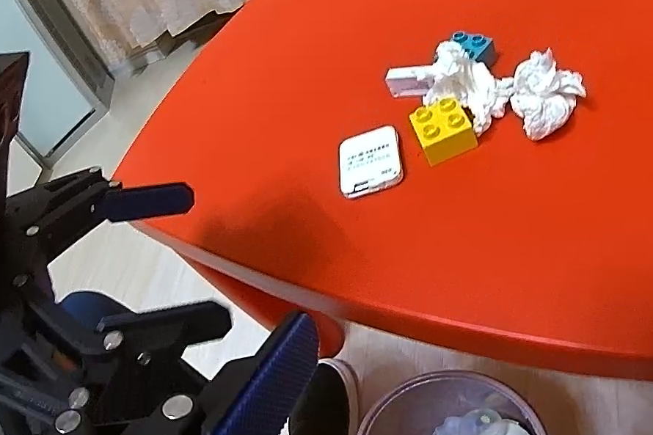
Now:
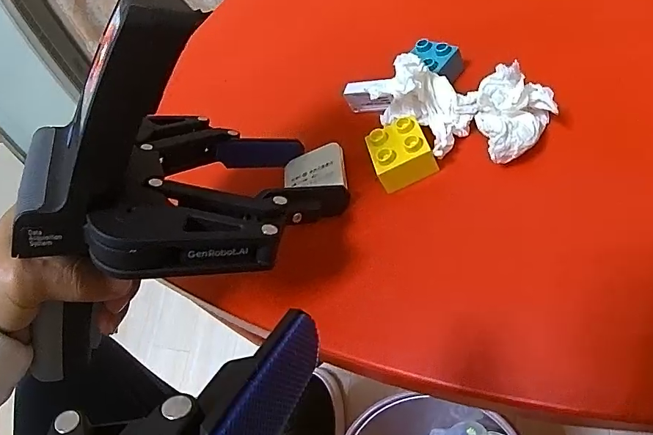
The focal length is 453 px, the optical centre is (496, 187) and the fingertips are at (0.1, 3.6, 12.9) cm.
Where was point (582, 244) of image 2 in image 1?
[609, 211]
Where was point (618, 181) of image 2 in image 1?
[640, 156]
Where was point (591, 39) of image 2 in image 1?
[611, 35]
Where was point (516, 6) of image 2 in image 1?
[542, 4]
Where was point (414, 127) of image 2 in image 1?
[456, 106]
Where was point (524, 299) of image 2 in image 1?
[558, 260]
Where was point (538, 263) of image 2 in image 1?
[570, 227]
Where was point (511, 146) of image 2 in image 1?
[545, 123]
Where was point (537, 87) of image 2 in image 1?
[566, 73]
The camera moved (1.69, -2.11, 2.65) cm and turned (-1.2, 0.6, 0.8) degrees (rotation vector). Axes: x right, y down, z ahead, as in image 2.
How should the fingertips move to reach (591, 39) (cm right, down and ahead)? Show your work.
Same point in image 1: (611, 35)
Lens distortion: too large to triangulate
Estimated depth ~ 28.9 cm
Right of the camera ~ 6.4 cm
Down from the camera ~ -9.9 cm
From the fingertips = (right, down, depth) - fingertips = (6.4, -9.9, 28.9) - (0.1, 3.6, 12.9) = (6.3, -13.5, 16.0) cm
Between the fingers? no
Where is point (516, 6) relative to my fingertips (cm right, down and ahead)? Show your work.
Same point in image 1: (542, 4)
Lens distortion: too large to triangulate
Estimated depth ~ 32.6 cm
Right of the camera ~ 1.5 cm
Down from the camera ~ -13.8 cm
From the fingertips = (right, down, depth) - fingertips = (1.5, -13.8, 32.6) - (0.1, 3.6, 12.9) = (1.4, -17.4, 19.7) cm
Between the fingers? no
